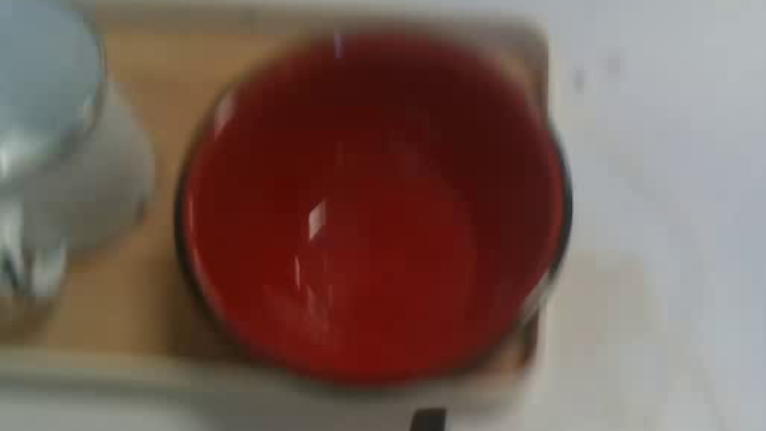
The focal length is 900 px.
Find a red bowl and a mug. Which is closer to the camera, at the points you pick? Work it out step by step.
Red bowl: at (373, 206), depth ~ 39.2 cm
Mug: at (52, 140), depth ~ 32.4 cm
Depths: 32.4 < 39.2
Closer: mug
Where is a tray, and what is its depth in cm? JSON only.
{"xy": [143, 310], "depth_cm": 38.9}
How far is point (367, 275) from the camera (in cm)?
37.9
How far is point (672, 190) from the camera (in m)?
0.428
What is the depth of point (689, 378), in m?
0.387
